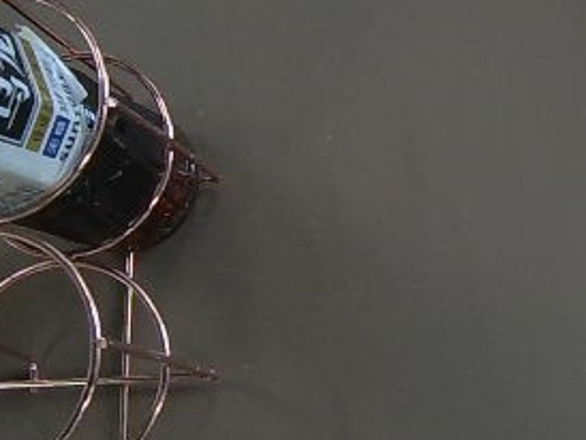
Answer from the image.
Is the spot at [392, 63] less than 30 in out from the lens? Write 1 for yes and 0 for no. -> 1
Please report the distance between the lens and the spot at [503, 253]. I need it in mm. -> 423 mm
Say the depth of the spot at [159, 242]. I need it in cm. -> 46.3 cm
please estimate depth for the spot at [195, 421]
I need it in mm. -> 443 mm
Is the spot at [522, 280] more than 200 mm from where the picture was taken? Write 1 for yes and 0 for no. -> 1
